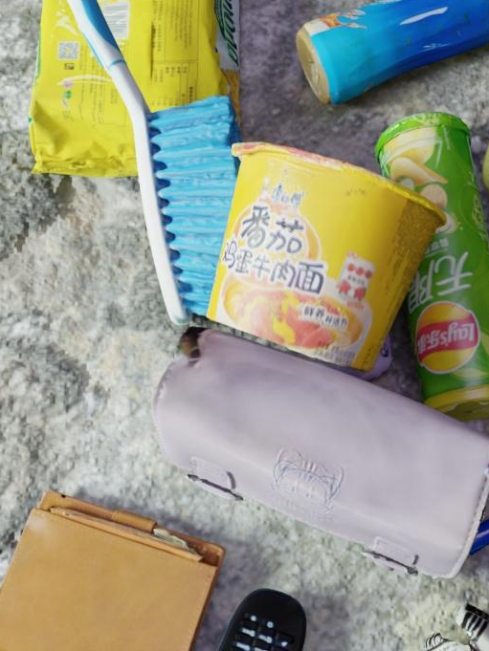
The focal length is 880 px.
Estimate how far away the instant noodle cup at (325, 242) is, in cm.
54.8
